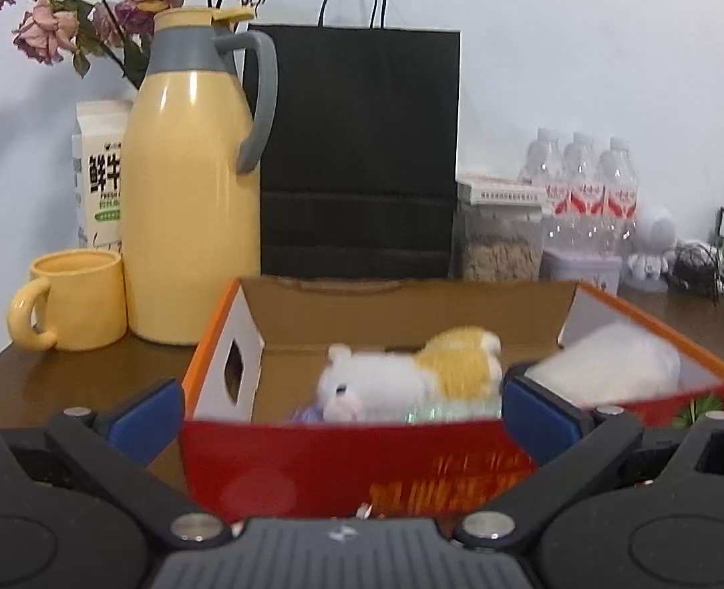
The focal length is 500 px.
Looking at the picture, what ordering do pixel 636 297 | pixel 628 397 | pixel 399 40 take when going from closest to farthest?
pixel 628 397
pixel 399 40
pixel 636 297

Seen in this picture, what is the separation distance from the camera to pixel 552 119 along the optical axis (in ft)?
2.19

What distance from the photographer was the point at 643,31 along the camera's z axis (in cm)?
63.3

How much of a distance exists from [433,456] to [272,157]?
42.3 centimetres

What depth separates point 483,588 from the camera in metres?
0.05

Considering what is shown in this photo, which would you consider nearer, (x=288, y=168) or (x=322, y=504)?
(x=322, y=504)

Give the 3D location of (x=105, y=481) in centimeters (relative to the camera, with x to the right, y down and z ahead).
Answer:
(-4.1, 3.1, 6.9)

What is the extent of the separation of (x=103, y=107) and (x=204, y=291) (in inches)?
10.02

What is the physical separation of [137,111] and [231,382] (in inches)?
10.41

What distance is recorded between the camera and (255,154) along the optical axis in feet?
1.34

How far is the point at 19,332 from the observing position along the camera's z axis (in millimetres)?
347

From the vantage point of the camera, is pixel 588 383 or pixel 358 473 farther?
pixel 588 383

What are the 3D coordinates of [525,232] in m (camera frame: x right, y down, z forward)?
(0.199, -0.073, 0.581)

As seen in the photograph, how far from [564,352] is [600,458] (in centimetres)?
22.4

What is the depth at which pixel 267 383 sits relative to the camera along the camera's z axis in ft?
1.26

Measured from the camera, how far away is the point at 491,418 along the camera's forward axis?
0.719 ft

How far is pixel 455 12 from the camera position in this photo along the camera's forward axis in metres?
0.61

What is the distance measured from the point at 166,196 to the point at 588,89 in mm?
618

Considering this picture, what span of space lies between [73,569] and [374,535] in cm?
3.9

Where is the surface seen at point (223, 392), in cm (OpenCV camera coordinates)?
(-8.1, 5.8, 28.3)

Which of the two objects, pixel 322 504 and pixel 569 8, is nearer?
pixel 322 504

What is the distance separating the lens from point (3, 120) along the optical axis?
0.59 m

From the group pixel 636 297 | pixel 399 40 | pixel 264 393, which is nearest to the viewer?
pixel 264 393
